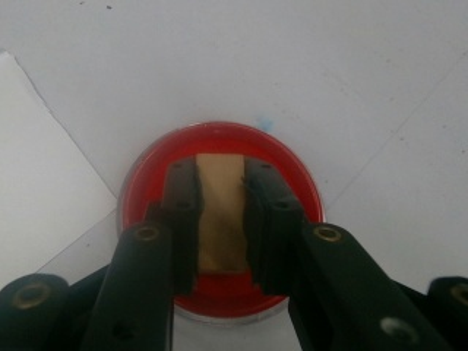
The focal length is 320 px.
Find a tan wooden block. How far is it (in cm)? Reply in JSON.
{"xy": [220, 212], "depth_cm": 9.6}
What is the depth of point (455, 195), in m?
0.14
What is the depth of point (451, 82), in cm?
16.5
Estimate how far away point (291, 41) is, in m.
0.17
